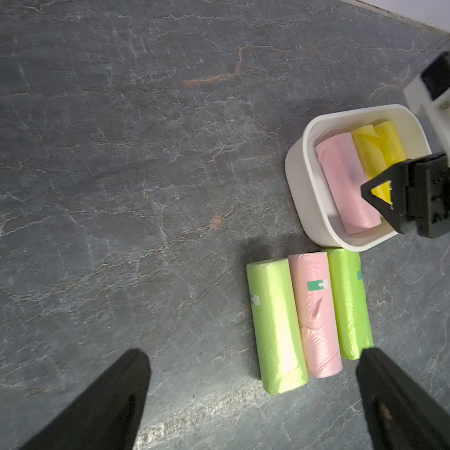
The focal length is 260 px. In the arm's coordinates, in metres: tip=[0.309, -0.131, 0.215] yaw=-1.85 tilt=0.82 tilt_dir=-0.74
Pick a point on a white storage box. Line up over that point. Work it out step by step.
White storage box: at (321, 224)
Where the gripper would land: (167, 312)
Error right in the image ≈ 0.170 m
Error up in the image ≈ 0.092 m
Image right, in the arm's axes = (cos(yaw), sin(yaw)) = (cos(-1.85), sin(-1.85)) = (-0.276, -0.961)
Image up, in the arm's axes = (-sin(yaw), cos(yaw)) = (0.961, -0.276)
Move = error right × image right + error up × image up = 0.170 × (-0.276, -0.961) + 0.092 × (0.961, -0.276) = (0.041, -0.189) m
New position = tip + move = (0.309, -0.131) + (0.041, -0.189) = (0.350, -0.320) m
Length of the move = √(0.041² + (-0.189)²) = 0.193 m
Lined up before moving (within 0.02 m)? 0.193 ≥ 0.02, so no
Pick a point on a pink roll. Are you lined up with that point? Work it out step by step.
Pink roll: at (308, 265)
Where the gripper would land: (167, 312)
Error right in the image ≈ 0.150 m
Error up in the image ≈ 0.045 m
Image right, in the arm's axes = (cos(yaw), sin(yaw)) = (cos(-1.85), sin(-1.85)) = (-0.276, -0.961)
Image up, in the arm's axes = (-sin(yaw), cos(yaw)) = (0.961, -0.276)
Move = error right × image right + error up × image up = 0.150 × (-0.276, -0.961) + 0.045 × (0.961, -0.276) = (0.002, -0.157) m
New position = tip + move = (0.309, -0.131) + (0.002, -0.157) = (0.311, -0.288) m
Length of the move = √(0.002² + (-0.157)²) = 0.157 m
Lined up (within 0.02 m)? 0.157 ≥ 0.02, so no
